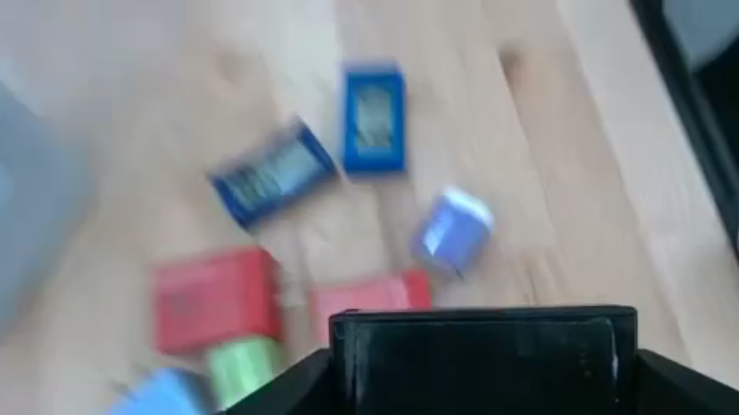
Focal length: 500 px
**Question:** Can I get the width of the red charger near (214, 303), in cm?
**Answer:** 6.0

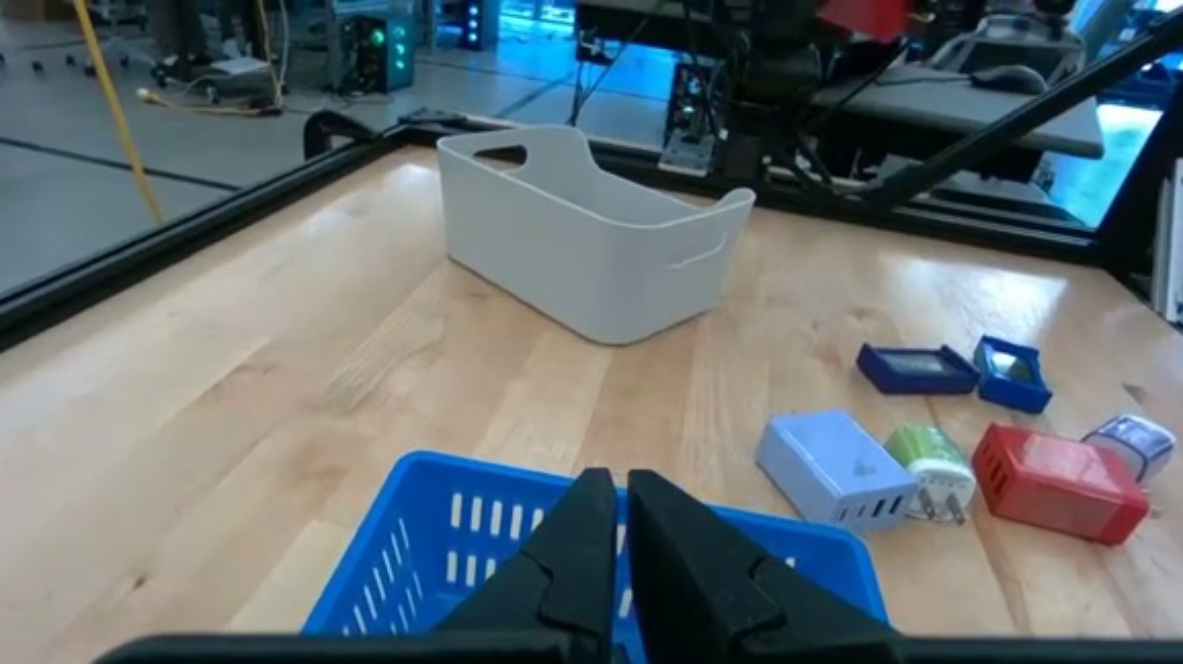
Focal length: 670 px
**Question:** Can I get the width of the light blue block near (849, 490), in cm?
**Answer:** 6.9

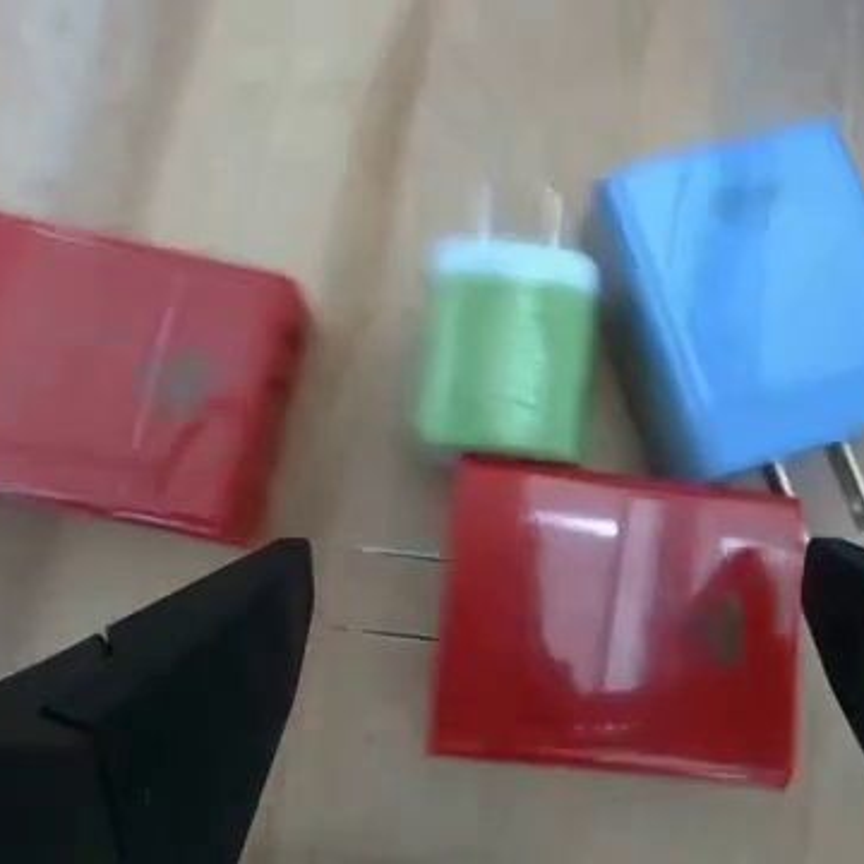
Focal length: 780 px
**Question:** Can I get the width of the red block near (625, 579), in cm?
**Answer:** 5.0

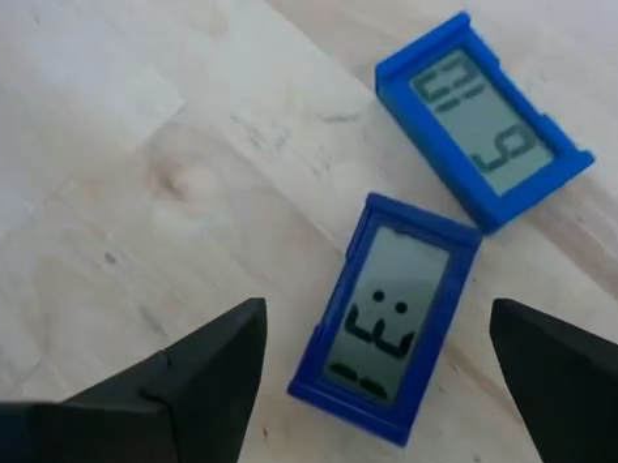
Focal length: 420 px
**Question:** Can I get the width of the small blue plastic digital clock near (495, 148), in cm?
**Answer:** 3.3

